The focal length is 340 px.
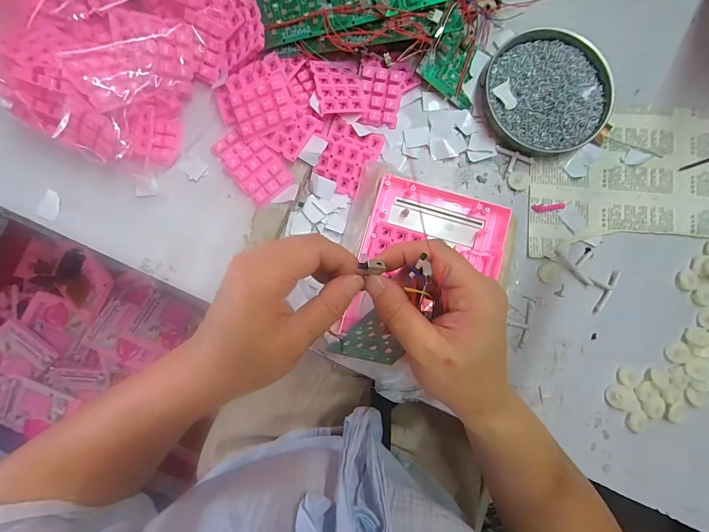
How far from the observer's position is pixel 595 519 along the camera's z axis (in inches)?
10.36

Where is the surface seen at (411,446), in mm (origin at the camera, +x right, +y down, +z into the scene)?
(67, 212, 397)

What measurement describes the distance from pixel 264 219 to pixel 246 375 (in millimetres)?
193

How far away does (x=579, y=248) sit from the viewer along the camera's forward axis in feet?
1.222

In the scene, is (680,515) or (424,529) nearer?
(424,529)

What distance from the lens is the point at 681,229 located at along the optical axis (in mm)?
374

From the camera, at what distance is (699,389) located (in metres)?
0.358

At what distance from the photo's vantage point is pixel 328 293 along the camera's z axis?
0.206m

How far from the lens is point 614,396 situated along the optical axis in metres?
0.357

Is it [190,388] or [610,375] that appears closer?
[190,388]

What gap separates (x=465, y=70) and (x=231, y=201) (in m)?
0.295

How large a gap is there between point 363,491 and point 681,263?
413 mm

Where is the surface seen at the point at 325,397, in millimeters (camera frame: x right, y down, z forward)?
(-34, 156, 401)

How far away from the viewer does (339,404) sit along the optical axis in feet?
1.318

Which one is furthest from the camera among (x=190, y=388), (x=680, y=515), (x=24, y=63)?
(x=680, y=515)

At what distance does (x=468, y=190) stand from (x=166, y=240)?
33.2 cm

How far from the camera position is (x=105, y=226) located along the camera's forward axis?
354 millimetres

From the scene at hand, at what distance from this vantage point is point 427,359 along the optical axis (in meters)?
0.201

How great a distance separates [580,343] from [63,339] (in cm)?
104.9

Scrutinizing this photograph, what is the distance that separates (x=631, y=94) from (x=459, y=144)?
214 millimetres

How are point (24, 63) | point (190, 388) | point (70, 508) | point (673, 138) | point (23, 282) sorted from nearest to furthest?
point (190, 388) → point (70, 508) → point (24, 63) → point (673, 138) → point (23, 282)

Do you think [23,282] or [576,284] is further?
[23,282]

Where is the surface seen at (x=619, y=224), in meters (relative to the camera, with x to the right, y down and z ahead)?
(0.296, -0.047, 0.377)
